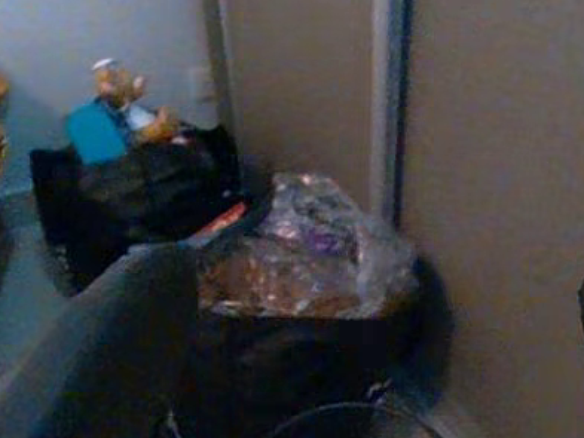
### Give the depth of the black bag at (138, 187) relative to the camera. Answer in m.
1.11 m

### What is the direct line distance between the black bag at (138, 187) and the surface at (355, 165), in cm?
40 cm

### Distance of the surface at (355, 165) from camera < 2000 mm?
Yes

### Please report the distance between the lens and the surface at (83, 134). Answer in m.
1.17 m

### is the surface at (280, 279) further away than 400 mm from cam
Yes

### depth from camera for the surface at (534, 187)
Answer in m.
0.64 m

